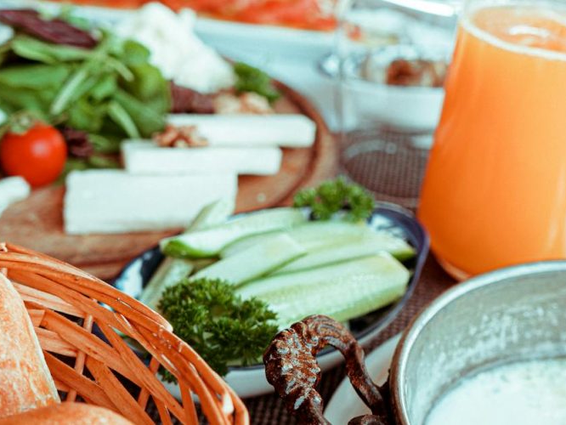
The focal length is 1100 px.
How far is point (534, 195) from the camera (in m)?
0.44
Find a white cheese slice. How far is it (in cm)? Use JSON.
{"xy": [138, 199], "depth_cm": 51.0}
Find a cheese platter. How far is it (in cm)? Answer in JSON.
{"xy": [4, 201], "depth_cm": 51.4}
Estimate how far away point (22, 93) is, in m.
0.58
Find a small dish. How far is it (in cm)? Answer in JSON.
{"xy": [358, 325], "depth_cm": 41.6}
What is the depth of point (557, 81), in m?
0.41
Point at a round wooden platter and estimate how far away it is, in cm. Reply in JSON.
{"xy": [25, 223], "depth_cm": 50.5}
